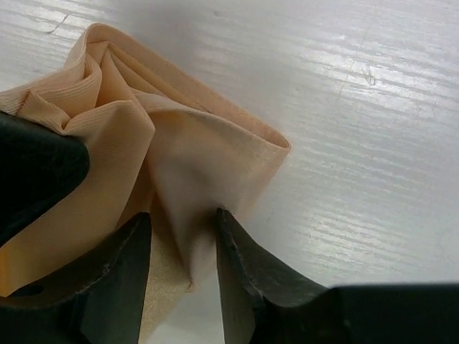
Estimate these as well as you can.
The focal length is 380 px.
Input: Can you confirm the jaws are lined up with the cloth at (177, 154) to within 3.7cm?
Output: Yes.
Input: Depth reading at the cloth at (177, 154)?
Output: 13.9cm.
